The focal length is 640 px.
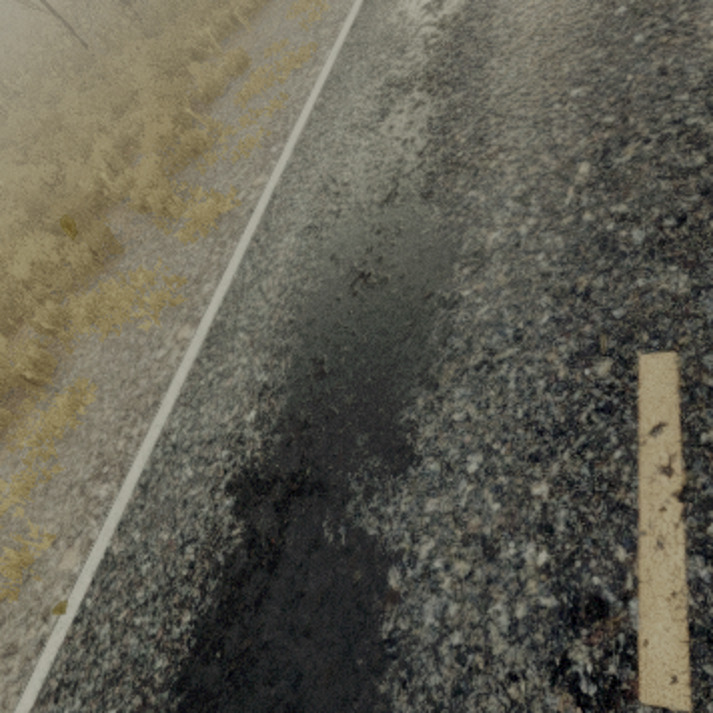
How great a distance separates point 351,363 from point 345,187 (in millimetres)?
2011

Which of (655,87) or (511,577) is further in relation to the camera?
(655,87)

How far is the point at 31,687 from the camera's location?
4200mm

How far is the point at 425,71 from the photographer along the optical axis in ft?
19.4

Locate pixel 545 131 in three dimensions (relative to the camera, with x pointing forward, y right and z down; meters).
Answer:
(4.42, 1.37, -1.63)

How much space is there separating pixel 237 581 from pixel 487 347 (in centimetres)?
191

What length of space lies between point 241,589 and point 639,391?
2.35m

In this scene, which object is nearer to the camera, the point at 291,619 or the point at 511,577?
the point at 511,577

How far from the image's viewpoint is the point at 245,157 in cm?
727

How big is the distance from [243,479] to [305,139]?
3856 millimetres

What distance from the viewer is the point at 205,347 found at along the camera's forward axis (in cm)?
530

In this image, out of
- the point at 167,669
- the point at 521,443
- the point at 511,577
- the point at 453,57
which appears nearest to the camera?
the point at 511,577

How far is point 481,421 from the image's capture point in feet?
11.0

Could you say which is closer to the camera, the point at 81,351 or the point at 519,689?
the point at 519,689

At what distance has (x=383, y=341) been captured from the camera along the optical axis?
4.11 meters

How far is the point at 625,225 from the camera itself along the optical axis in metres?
3.55

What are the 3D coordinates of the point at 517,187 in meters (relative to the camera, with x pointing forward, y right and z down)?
(4.24, 1.11, -1.17)

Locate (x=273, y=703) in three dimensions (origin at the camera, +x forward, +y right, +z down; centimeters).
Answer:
(315, -37, 161)

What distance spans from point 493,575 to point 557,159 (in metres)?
2.76

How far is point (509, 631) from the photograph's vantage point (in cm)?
272

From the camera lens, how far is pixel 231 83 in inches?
360

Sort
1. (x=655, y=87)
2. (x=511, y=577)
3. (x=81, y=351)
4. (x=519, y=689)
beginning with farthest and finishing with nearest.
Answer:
(x=81, y=351) > (x=655, y=87) > (x=511, y=577) > (x=519, y=689)

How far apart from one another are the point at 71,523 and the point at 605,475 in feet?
13.4
